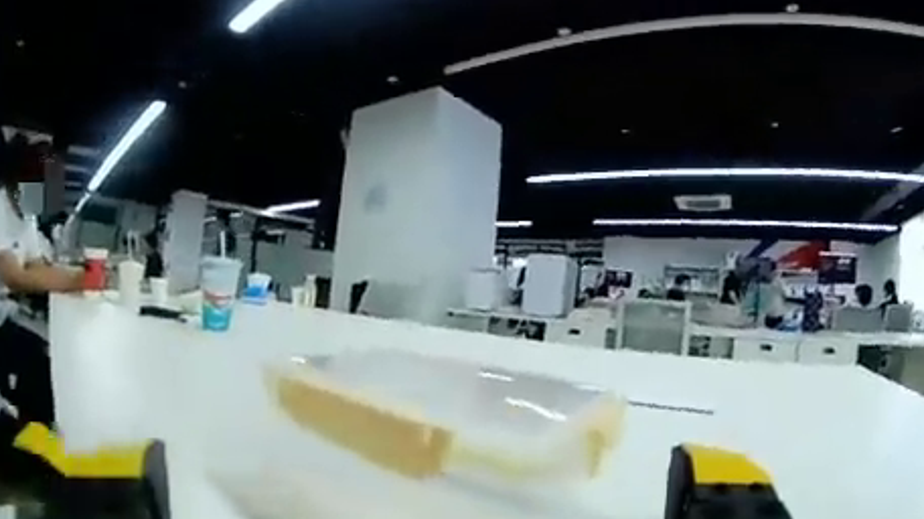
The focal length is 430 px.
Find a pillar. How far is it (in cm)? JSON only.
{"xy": [422, 159], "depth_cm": 335.2}
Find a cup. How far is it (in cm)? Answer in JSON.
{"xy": [219, 274], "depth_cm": 85.7}
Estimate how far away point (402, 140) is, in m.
3.519
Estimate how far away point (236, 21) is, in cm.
243.4
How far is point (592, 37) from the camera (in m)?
2.427
